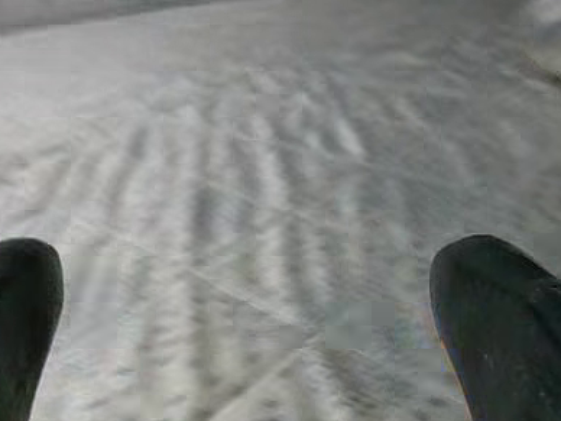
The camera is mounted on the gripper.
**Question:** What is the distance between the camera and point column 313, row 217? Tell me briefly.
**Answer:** Looking through the camera, point column 313, row 217 is about 43.1 cm away.

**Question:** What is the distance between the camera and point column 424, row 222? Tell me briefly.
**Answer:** Looking through the camera, point column 424, row 222 is about 41.4 cm away.

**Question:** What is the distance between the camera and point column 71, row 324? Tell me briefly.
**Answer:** Looking through the camera, point column 71, row 324 is about 34.0 cm away.

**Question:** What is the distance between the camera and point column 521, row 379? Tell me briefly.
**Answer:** Looking through the camera, point column 521, row 379 is about 7.8 cm away.

